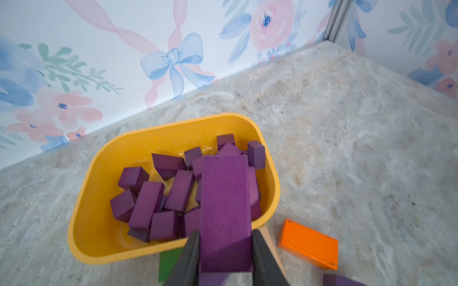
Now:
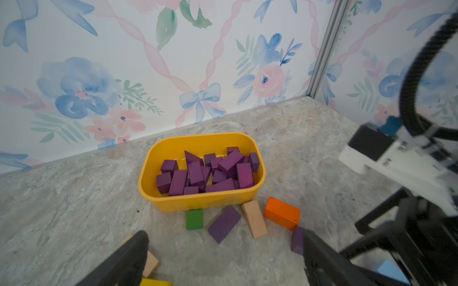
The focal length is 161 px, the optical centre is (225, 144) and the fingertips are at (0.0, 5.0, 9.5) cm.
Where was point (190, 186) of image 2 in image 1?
[163, 212]
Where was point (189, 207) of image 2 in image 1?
[163, 251]
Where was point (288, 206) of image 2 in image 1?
[318, 237]
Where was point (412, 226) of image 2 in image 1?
out of view
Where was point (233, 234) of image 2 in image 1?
[233, 283]
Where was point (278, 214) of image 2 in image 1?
[302, 253]
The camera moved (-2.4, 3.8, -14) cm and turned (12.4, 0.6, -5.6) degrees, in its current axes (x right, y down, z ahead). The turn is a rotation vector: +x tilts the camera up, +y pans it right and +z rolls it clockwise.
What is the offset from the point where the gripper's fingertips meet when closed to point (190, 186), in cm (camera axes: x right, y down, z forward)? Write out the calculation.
Match in image 1: (163, 212)
Lens distortion: small
Corrected for the turn = (163, 212) rotated by (-12.4, -0.6, 5.6) degrees = (144, 251)
Shift in y = 251 - 186 = 65 px
Pixels from centre = 251 - 144 = 107 px
Depth = (focal length * move down - pixels from centre * move ahead) / shift = (161 * 3.8 - 107 * (-14)) / 65 = (611.8 - (-1498)) / 65 = 2109.8 / 65 = 32.5 cm
Right of the camera: about -7.2 cm
Down from the camera: about 7.9 cm
From the fingertips = (right, down, depth) - fingertips = (-7.2, 7.9, 32.5) - (0.0, 5.0, 9.5) = (-7.2, 2.9, 23.0) cm
Between the fingers? no
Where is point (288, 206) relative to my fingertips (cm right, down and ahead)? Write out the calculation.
Match in image 1: (318, 237)
Lens distortion: small
Corrected for the turn = (318, 237) rotated by (-12.4, -0.6, 5.6) degrees = (319, 301)
Shift in y = 301 - 206 = 95 px
Pixels from centre = 301 - 144 = 157 px
Depth = (focal length * move down - pixels from centre * move ahead) / shift = (161 * 3.8 - 157 * (-14)) / 95 = (611.8 - (-2198)) / 95 = 2809.8 / 95 = 29.6 cm
Right of the camera: about 11.6 cm
Down from the camera: about 10.7 cm
From the fingertips = (right, down, depth) - fingertips = (11.6, 10.7, 29.6) - (0.0, 5.0, 9.5) = (11.6, 5.7, 20.1) cm
Between the fingers? no
